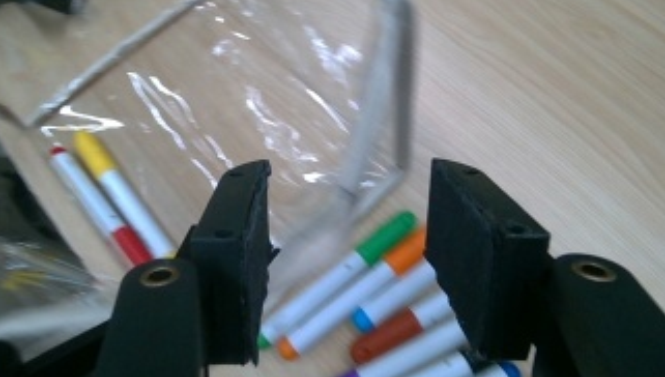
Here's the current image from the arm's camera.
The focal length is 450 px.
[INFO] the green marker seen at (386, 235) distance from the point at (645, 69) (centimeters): 24.9
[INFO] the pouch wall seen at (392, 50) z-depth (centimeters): 13.5
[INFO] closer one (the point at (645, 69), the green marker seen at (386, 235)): green marker seen at (386, 235)
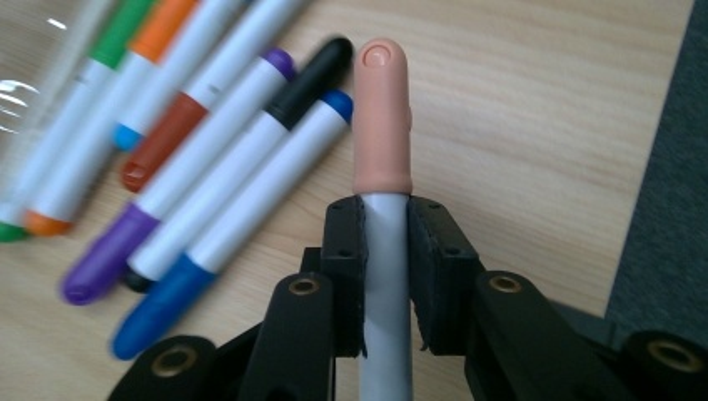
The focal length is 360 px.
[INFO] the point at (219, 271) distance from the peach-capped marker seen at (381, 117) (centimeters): 9.4
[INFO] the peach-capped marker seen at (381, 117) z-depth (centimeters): 9.4
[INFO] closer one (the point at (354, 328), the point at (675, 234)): point at (354, 328)
